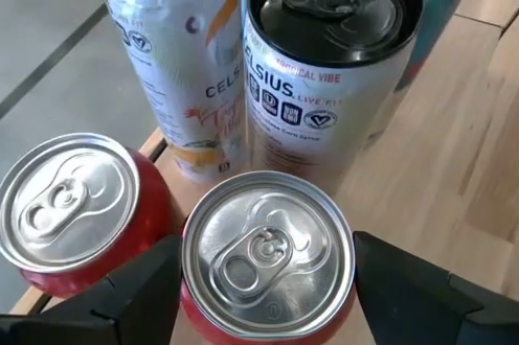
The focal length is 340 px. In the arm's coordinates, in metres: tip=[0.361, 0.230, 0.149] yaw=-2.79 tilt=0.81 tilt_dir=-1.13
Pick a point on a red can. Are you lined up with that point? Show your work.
Red can: pixel (266, 260)
Going straight down, the gripper lands at: (269, 250)
Offset right in the picture ≈ 0.000 m
Offset up in the picture ≈ -0.005 m
Picture right, in the arm's axes = (cos(yaw), sin(yaw)) = (cos(-2.79), sin(-2.79)) = (-0.939, -0.344)
Picture up, in the arm's axes = (-sin(yaw), cos(yaw)) = (0.344, -0.939)
Move = offset right * picture right + offset up * picture up = 0.000 * (-0.939, -0.344) + (-0.005) * (0.344, -0.939) = (-0.002, 0.005) m
Target = tip + move = (0.361, 0.230) + (-0.002, 0.005) = (0.359, 0.235) m
Distance to move = sqrt((-0.002)^2 + 0.005^2) = 0.005 m
Lined up (within 0.02 m)? 0.005 < 0.02, so yes
